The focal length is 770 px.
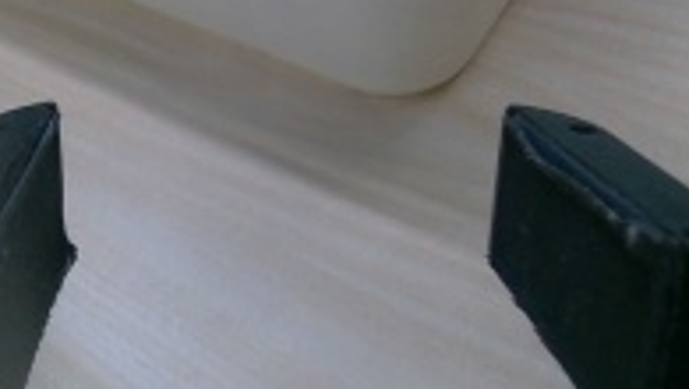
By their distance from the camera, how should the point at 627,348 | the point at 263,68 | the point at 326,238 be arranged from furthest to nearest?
the point at 263,68, the point at 326,238, the point at 627,348

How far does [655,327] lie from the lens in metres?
0.076

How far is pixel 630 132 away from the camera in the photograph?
214 millimetres

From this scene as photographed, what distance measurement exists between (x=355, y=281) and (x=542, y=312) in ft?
0.325

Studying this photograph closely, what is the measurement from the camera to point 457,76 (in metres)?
0.228

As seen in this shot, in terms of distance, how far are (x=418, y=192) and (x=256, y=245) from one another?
4.4 cm

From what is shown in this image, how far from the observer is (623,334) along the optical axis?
0.081 m

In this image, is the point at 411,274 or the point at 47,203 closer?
the point at 47,203

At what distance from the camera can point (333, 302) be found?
18.9 cm

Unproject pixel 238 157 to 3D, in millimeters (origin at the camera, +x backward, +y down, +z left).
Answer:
(-215, -10, 30)

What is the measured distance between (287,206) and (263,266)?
19 mm

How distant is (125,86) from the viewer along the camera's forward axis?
0.234 m

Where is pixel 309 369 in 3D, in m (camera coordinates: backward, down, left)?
(-0.180, 0.039, 0.009)

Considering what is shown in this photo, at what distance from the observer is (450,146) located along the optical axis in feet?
0.700

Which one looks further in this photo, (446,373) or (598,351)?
(446,373)

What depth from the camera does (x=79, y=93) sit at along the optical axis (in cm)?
23.4

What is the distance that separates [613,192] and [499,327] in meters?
0.107

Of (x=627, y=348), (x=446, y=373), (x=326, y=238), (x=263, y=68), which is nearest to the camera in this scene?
(x=627, y=348)

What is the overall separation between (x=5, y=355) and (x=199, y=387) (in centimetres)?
10.9

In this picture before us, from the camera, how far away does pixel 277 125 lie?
221mm

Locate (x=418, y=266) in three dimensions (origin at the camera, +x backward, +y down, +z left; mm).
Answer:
(-194, 17, -17)

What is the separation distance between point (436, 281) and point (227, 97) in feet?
0.273

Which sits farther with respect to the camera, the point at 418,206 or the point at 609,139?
the point at 418,206
